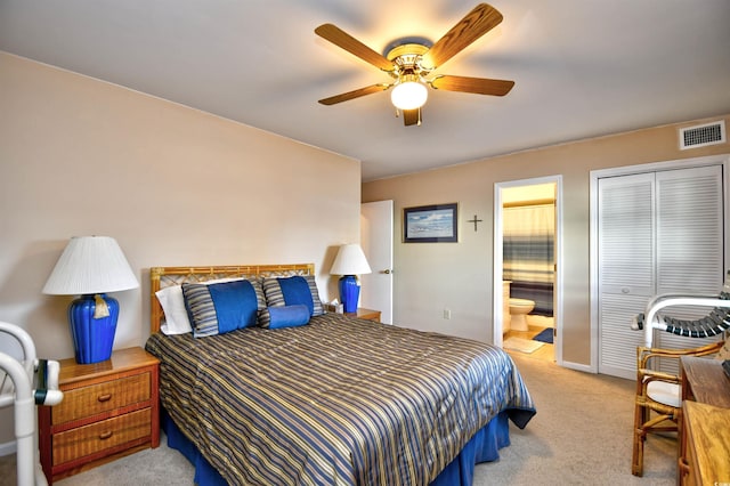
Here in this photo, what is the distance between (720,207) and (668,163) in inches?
21.2

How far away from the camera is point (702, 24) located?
1.71m

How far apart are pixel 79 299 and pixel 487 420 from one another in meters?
2.60

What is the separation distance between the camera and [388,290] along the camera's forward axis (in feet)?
16.1

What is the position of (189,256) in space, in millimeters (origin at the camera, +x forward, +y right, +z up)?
(2832, -1489, -112)

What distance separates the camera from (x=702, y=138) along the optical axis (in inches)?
116

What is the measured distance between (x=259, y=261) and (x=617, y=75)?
3223mm

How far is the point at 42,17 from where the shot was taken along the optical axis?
173 cm

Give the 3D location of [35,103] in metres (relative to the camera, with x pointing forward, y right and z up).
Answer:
(2.15, -2.12, 0.90)

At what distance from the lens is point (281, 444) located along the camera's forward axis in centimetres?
126

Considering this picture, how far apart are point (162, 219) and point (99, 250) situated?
2.20ft

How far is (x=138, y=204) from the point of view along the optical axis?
256 cm

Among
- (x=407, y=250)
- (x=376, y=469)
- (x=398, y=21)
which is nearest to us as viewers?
(x=376, y=469)

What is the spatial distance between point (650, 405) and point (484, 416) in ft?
3.12

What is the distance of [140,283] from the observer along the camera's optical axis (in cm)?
256

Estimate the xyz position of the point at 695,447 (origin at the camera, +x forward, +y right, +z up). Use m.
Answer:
(0.91, 0.90, -0.56)

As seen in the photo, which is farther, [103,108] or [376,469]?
[103,108]

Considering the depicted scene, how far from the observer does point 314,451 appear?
1.17 m

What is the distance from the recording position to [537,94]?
249cm

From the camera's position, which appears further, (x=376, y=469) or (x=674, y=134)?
(x=674, y=134)

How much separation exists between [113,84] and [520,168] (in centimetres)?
402

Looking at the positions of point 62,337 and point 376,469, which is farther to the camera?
point 62,337

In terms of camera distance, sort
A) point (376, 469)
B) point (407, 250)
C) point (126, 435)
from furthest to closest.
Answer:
point (407, 250)
point (126, 435)
point (376, 469)
